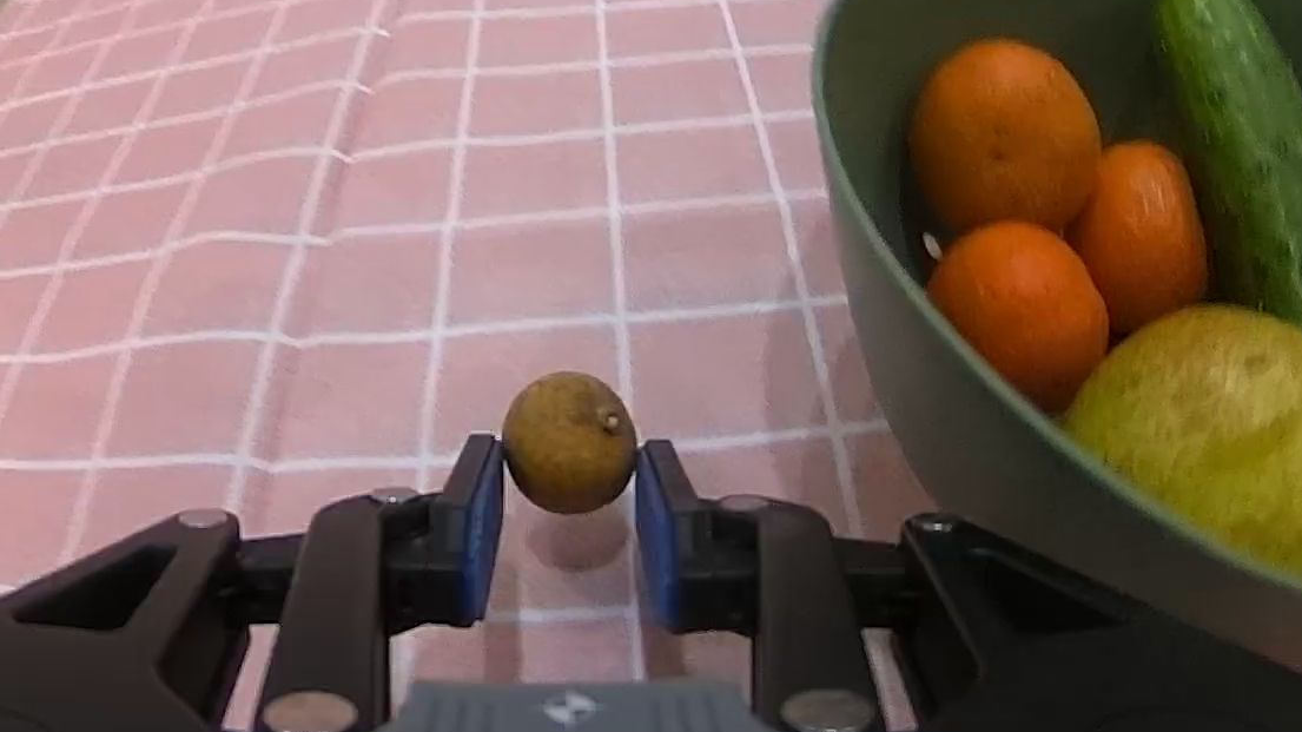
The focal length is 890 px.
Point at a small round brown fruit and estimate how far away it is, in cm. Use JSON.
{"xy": [568, 428], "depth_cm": 13.5}
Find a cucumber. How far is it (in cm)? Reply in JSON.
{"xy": [1281, 231], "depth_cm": 14.4}
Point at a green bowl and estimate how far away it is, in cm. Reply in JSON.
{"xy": [999, 476], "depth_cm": 11.0}
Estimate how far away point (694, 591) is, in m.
0.09
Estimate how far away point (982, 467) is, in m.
0.11
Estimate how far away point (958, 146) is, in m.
0.18
